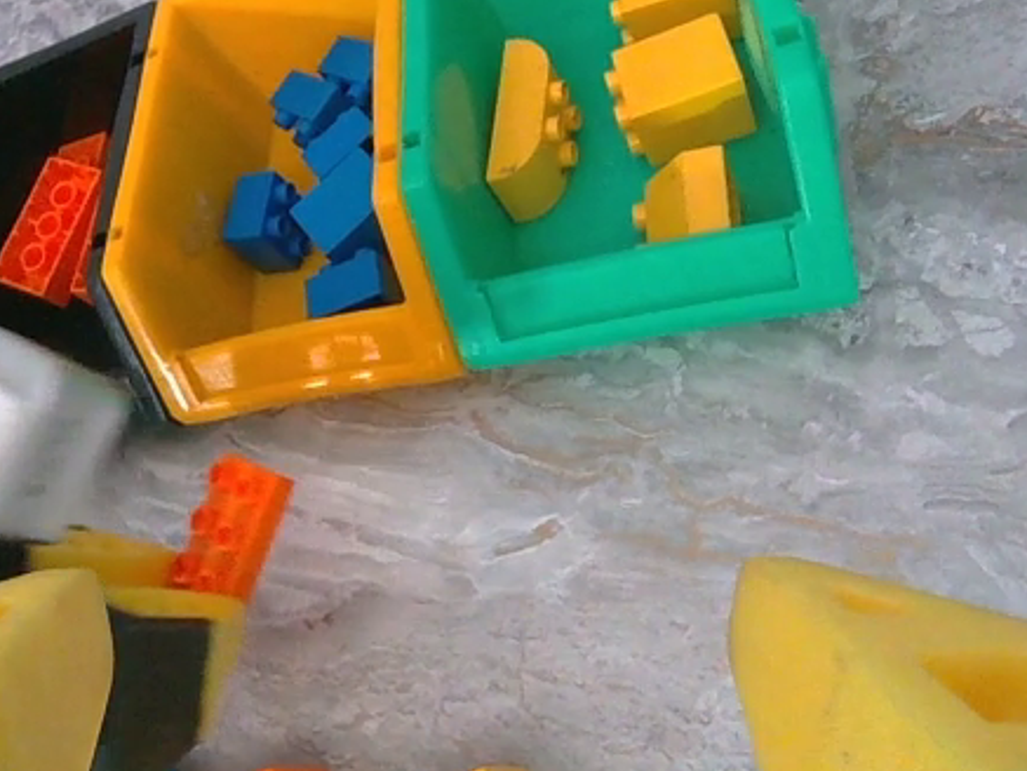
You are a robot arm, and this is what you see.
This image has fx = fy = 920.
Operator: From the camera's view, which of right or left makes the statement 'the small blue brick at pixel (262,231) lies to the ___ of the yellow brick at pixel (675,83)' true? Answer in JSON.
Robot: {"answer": "left"}
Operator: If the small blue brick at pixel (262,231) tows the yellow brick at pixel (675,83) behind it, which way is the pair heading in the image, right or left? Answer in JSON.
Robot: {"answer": "left"}
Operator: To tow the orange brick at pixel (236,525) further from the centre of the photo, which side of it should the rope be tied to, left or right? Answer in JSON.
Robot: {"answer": "left"}
